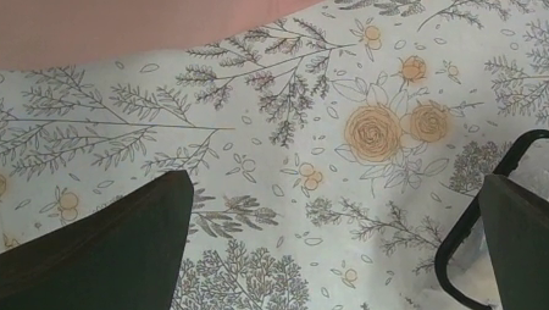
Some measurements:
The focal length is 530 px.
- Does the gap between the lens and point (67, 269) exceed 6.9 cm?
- yes
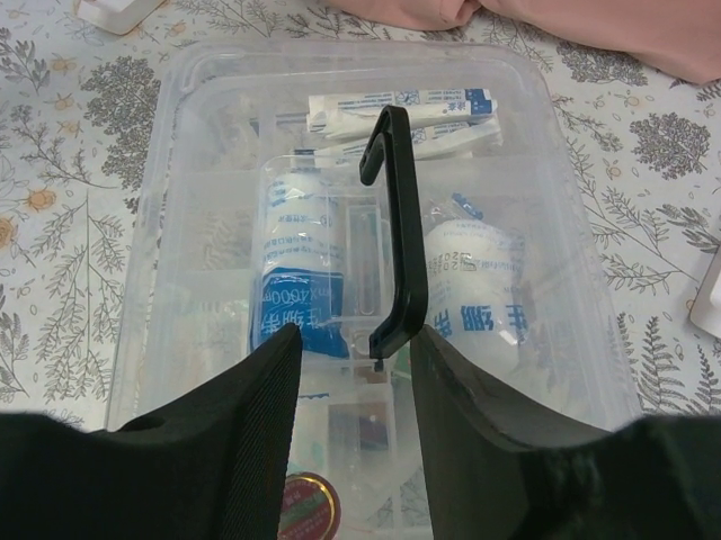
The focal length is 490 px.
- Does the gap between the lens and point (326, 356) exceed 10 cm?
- yes
